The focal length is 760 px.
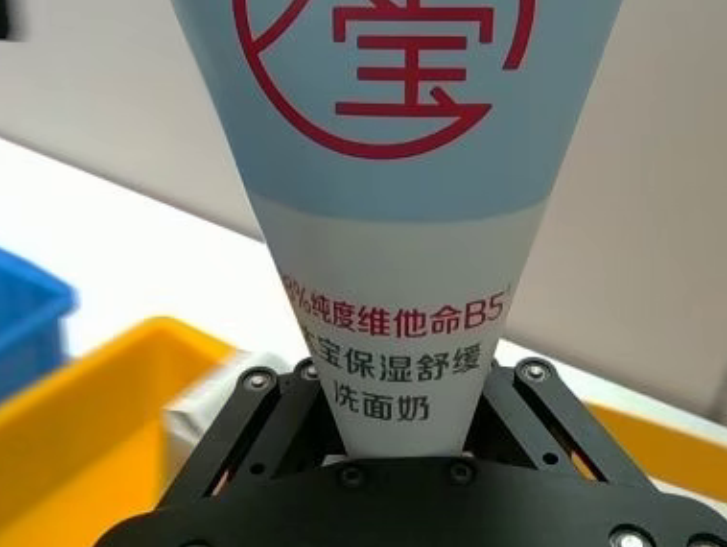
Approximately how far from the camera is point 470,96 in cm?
8.4

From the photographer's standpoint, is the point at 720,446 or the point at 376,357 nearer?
the point at 376,357

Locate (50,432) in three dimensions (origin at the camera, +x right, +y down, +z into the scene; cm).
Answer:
(-15.8, 8.0, 38.6)

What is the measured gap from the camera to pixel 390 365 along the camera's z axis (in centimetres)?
11.3

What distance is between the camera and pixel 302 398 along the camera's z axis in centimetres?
14.9

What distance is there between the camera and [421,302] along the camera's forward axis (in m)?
0.103

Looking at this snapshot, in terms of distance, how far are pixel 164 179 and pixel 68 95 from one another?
0.119 meters

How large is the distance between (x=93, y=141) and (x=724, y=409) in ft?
1.828

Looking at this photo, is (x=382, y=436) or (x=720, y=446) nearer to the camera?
(x=382, y=436)

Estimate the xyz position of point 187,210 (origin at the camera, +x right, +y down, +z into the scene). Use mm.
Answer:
(-156, -56, 663)

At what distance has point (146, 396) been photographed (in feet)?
1.447

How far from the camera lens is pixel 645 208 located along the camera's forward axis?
0.463 meters

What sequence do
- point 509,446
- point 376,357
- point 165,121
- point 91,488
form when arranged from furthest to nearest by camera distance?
point 165,121 > point 91,488 > point 509,446 > point 376,357

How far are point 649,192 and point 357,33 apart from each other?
0.416m

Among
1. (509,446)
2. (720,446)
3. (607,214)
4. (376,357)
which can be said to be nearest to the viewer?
(376,357)

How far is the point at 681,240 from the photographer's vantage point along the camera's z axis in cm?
46.2

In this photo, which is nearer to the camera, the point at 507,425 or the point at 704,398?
the point at 507,425

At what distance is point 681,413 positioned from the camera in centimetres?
51.6

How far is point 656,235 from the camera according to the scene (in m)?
0.467

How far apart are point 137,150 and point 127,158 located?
0.018 metres

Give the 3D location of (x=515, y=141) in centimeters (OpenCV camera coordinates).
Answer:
(1.8, -1.6, 8.9)

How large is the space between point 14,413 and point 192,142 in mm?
313

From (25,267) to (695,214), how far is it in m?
0.402
